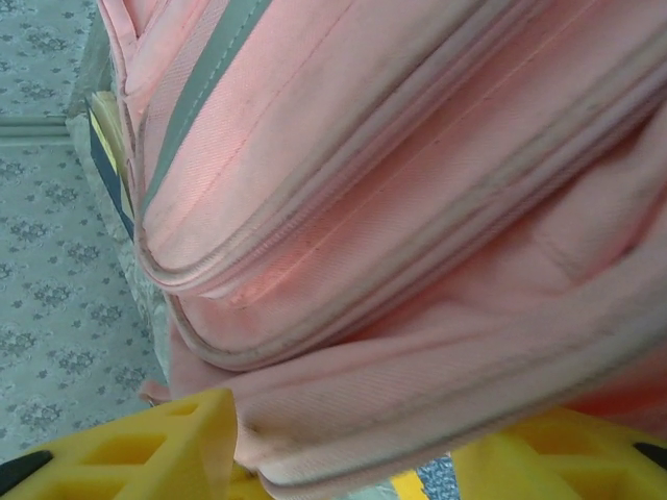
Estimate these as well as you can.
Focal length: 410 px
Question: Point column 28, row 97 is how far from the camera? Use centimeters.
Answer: 66.1

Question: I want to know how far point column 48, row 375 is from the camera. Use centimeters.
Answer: 61.7

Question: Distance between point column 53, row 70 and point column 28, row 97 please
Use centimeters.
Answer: 7.5

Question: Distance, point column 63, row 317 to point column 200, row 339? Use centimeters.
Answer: 67.7

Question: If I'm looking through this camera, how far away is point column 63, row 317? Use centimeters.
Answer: 65.5

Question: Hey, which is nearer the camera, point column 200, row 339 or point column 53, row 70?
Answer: point column 200, row 339

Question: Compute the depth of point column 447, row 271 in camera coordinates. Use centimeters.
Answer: 7.8

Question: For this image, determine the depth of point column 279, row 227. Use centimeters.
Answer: 9.3

